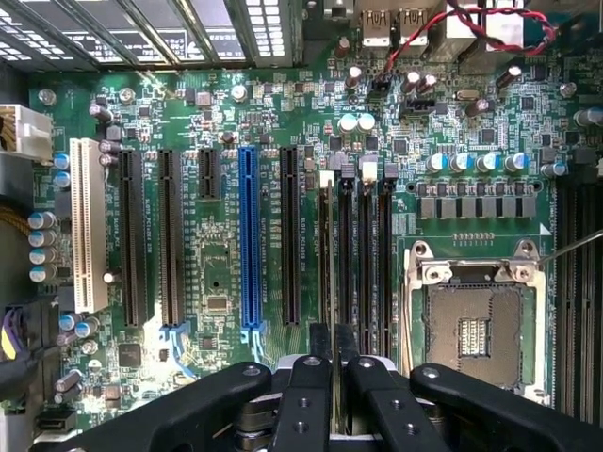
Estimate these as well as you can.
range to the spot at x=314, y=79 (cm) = 18.9
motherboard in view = True
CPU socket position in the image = x=476, y=330
